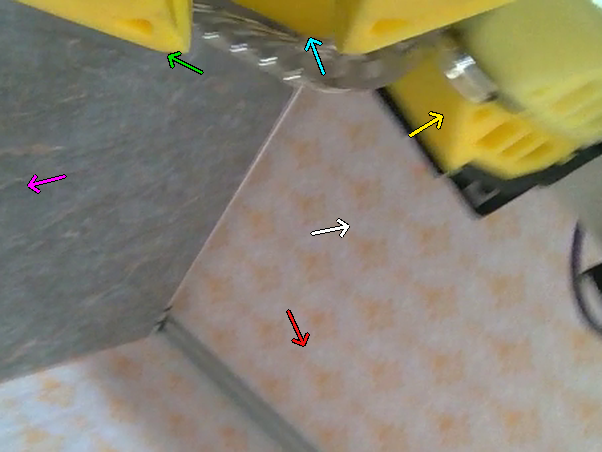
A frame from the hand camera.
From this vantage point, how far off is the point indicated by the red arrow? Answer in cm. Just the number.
86.0
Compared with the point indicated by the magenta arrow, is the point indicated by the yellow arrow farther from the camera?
no
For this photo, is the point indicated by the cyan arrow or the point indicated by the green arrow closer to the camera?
point indicated by the cyan arrow
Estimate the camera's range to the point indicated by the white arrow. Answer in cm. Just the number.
84.1
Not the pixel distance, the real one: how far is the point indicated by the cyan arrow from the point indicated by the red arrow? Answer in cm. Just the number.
77.8
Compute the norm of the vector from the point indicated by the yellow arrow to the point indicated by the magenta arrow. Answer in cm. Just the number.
44.0
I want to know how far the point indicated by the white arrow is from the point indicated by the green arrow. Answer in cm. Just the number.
42.2
